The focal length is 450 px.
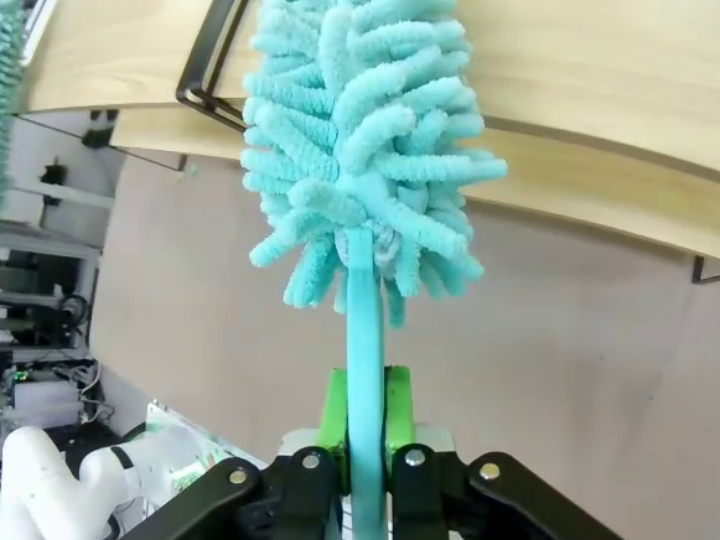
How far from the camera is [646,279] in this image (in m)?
0.441

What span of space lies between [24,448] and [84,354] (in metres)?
1.709

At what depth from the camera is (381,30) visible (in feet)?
0.365

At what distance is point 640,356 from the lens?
0.437 metres

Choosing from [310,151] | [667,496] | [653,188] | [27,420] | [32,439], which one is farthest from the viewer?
[27,420]

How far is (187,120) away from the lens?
53.0 cm

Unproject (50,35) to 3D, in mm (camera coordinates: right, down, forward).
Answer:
(-395, -302, 419)

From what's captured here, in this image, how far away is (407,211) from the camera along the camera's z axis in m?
0.112

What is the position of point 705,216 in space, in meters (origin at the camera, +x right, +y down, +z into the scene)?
(0.282, -0.045, 0.288)

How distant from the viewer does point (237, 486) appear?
9.0 cm

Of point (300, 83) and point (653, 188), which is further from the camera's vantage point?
point (653, 188)

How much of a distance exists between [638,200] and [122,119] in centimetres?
67.1

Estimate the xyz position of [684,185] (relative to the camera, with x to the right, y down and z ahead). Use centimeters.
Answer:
(26.7, -7.1, 29.7)

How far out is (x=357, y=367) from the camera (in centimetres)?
11.6

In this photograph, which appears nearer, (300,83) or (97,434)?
(300,83)

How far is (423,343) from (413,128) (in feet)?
1.509

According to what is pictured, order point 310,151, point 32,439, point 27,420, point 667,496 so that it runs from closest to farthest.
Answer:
point 310,151
point 667,496
point 32,439
point 27,420

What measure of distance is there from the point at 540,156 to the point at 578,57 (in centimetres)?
17.8

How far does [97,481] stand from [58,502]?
0.314ft

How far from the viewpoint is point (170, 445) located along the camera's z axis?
0.812 metres

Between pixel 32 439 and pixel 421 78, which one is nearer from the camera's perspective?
pixel 421 78

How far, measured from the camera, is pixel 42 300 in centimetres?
174.3

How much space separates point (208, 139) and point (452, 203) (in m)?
0.458
